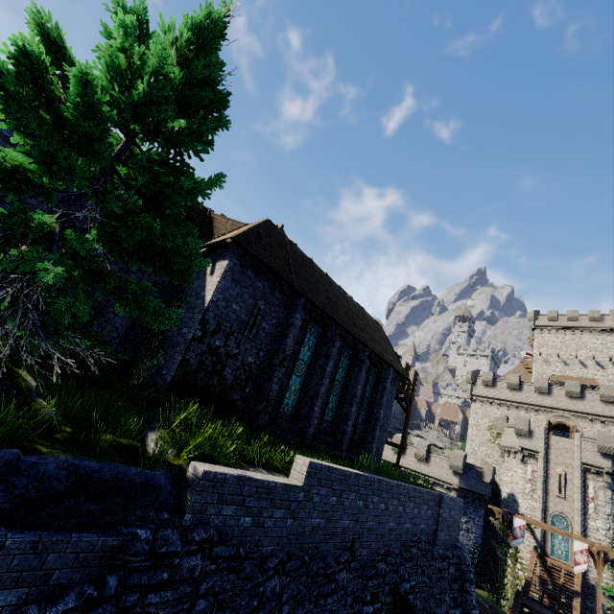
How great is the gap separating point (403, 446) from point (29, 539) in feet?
84.0

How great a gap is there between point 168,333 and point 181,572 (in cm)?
804

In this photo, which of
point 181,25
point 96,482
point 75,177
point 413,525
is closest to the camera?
point 75,177

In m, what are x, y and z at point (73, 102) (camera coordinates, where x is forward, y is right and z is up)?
(3.95, -3.00, 2.63)

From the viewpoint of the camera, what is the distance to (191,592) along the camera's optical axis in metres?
5.39

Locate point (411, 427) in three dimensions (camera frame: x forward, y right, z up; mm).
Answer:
(78000, 26447, -30591)

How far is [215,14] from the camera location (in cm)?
656

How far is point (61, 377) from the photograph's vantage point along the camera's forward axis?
8641 mm

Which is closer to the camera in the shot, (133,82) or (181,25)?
(133,82)

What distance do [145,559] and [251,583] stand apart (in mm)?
2695

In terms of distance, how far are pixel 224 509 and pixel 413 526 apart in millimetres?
9613

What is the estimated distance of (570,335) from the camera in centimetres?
4881

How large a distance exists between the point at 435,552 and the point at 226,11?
66.0 ft

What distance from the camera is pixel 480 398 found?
42.5m

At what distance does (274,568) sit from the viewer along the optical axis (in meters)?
6.94

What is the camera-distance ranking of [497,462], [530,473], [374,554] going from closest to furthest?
[374,554] < [530,473] < [497,462]

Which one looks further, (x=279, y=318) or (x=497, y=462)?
(x=497, y=462)

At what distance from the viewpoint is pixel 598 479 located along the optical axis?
30141 mm

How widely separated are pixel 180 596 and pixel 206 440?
270cm

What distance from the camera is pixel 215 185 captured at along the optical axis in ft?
20.2

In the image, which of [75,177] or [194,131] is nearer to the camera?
[75,177]

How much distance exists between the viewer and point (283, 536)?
285 inches

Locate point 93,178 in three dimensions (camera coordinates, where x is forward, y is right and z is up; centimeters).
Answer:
(542, -377, 226)
